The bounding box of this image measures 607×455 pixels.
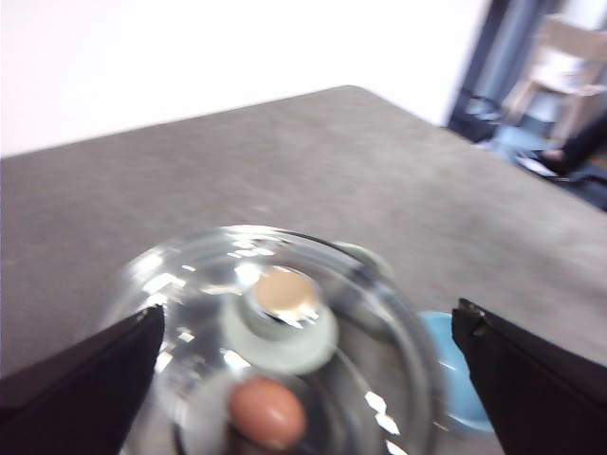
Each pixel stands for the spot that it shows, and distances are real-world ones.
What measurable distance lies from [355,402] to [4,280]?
394 mm

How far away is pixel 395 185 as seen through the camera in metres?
0.762

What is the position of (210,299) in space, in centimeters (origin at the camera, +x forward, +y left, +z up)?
(36.9, 8.6, -6.1)

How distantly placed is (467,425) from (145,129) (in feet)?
2.202

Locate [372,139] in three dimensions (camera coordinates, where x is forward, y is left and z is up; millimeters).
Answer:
(889, -127, 183)

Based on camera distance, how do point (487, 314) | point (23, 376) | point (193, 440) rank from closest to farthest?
point (23, 376) < point (487, 314) < point (193, 440)

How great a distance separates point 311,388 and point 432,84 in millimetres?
1301

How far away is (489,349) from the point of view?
11.1 centimetres

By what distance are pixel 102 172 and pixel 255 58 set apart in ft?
1.249

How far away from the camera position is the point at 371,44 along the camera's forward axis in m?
1.080

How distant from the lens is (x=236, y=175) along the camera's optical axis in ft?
2.289

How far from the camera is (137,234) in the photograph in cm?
55.4

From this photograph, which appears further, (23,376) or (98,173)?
(98,173)

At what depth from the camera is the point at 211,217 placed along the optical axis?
606mm

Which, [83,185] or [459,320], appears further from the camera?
[83,185]

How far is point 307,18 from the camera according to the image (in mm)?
880

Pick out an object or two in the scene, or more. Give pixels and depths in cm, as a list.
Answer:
- egg (268,413): 31.3 cm

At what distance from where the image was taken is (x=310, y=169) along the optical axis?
75.5 centimetres
